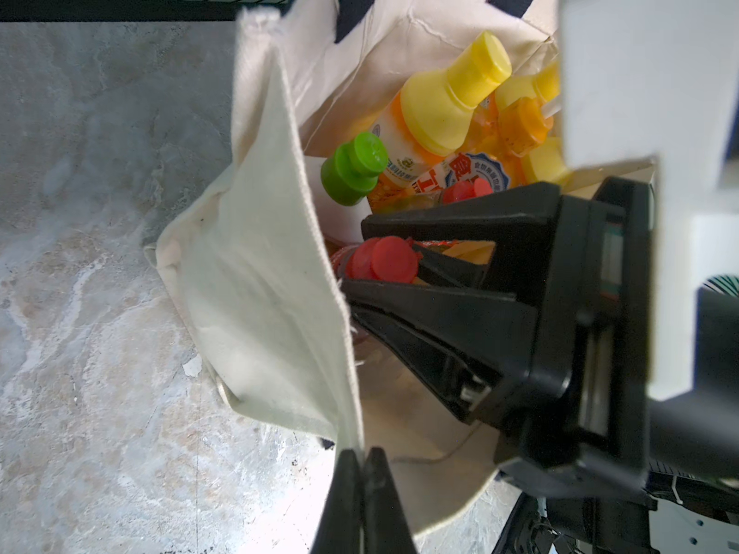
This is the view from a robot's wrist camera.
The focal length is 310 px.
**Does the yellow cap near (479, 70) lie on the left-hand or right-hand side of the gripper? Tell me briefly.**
I'm going with right.

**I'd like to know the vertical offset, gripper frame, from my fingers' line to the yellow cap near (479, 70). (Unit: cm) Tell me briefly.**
11.1 centimetres up.

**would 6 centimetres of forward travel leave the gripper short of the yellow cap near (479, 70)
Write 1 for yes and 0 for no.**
1

